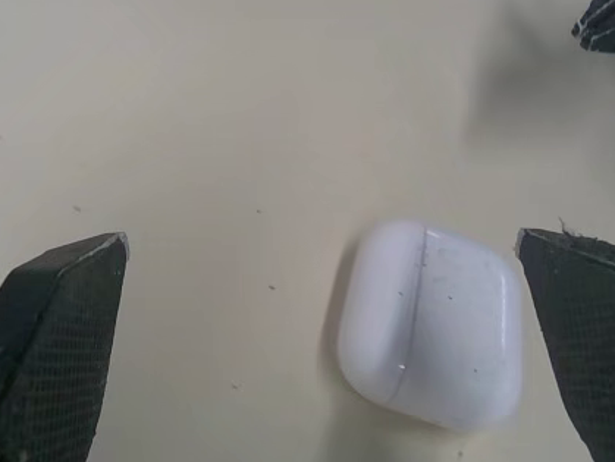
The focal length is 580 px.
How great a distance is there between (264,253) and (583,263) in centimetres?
8.6

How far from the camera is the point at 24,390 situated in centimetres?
6.2

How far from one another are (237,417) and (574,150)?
150 mm

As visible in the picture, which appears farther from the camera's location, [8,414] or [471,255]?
[471,255]

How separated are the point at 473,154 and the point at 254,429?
116 mm

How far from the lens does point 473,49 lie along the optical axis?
0.233 metres

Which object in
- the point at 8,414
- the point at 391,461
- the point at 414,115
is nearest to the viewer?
the point at 8,414

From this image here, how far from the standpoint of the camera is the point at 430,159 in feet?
0.615

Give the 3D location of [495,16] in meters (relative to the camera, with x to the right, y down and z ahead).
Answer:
(0.082, -0.094, 0.252)

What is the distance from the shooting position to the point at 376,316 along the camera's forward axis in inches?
5.58

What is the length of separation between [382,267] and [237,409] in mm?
51

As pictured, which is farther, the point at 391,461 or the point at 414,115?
the point at 414,115

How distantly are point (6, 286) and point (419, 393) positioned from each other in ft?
0.309

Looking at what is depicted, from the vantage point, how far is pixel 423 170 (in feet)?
0.602

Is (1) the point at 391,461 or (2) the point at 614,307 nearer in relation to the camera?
(2) the point at 614,307

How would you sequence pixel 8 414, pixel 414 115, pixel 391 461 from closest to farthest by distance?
1. pixel 8 414
2. pixel 391 461
3. pixel 414 115

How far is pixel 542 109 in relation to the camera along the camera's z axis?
0.216 meters

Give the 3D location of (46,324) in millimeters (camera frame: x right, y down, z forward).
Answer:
(-31, 11, 66)

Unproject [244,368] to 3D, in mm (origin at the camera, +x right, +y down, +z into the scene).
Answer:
(-15, 31, 133)

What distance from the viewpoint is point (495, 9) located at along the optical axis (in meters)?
0.256

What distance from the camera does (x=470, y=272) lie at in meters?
0.151

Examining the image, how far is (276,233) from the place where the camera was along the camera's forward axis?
0.518 feet

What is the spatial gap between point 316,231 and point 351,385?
44 millimetres
